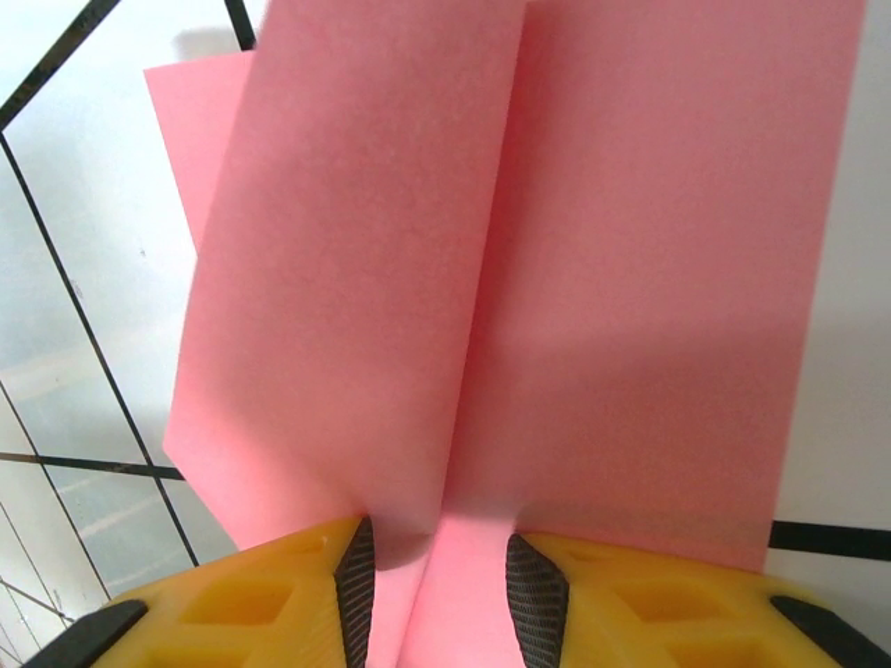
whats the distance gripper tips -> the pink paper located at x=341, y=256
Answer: About 5.2 cm.
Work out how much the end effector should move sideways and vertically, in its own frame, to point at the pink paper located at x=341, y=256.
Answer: 1.6 cm left, 4.9 cm up.
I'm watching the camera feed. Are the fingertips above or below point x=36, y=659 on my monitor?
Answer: Above.
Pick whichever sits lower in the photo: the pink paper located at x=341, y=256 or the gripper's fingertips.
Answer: The gripper's fingertips.
